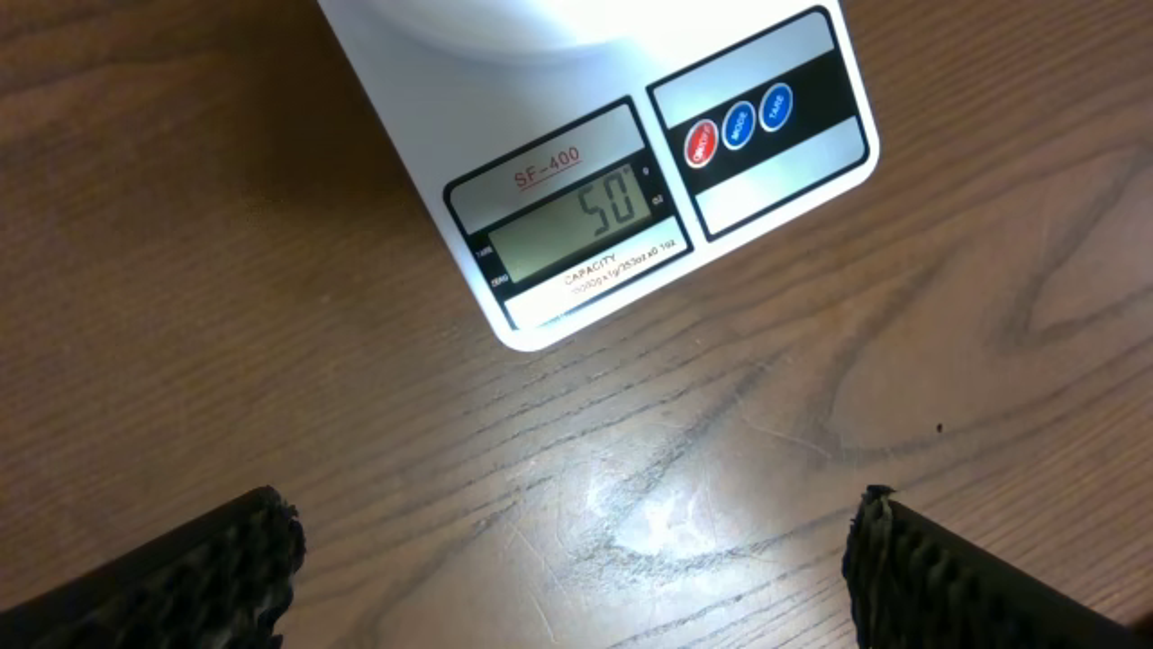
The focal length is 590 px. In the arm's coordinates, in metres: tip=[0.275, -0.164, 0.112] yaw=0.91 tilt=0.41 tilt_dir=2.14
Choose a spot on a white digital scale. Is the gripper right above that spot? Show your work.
White digital scale: at (757, 127)
Going straight down, the gripper lands at: (531, 394)
Offset right in the picture ≈ 0.073 m
Offset up in the picture ≈ 0.093 m
Picture right, in the arm's axes = (cos(yaw), sin(yaw)) = (cos(0.91), sin(0.91)) = (0.614, 0.790)
Picture up, in the arm's axes = (-sin(yaw), cos(yaw)) = (-0.790, 0.614)
Move = offset right × picture right + offset up × picture up = 0.073 × (0.614, 0.790) + 0.093 × (-0.790, 0.614) = (-0.029, 0.115) m
New position = tip + move = (0.275, -0.164) + (-0.029, 0.115) = (0.246, -0.049) m
Length of the move = √((-0.029)² + 0.115²) = 0.119 m
Lined up (within 0.02 m)? 0.119 ≥ 0.02, so no
